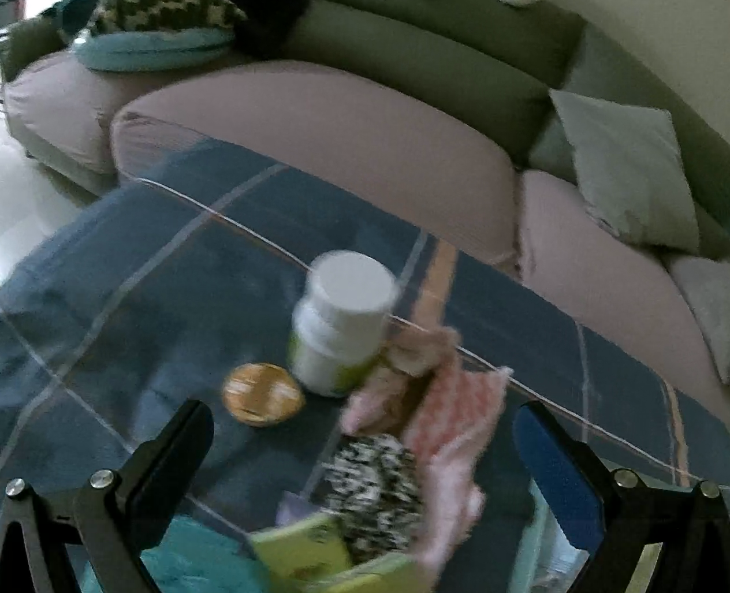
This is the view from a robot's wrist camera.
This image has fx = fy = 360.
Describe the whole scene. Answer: A table covered with a dark blue striped cloth holds a white bottle, a round gold-coloured item, pink fabric, a black-and-white speckled item and some green and teal things. Behind it is a green and pinkish sofa with cushions. Two dark gripper fingers reach in from the bottom of the view.
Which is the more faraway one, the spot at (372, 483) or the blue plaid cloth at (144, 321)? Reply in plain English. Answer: When the spot at (372, 483) and the blue plaid cloth at (144, 321) are compared by camera distance, the farther is the blue plaid cloth.
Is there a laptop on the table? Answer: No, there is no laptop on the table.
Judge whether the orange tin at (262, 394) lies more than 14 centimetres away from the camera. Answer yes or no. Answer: yes
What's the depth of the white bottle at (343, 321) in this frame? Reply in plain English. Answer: From where the picture was taken, the white bottle at (343, 321) is about 19 centimetres away.
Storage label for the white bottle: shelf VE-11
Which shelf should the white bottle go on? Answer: Shelf VE-11
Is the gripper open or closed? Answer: The gripper is open.
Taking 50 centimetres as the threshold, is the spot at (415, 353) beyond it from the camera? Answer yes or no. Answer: no
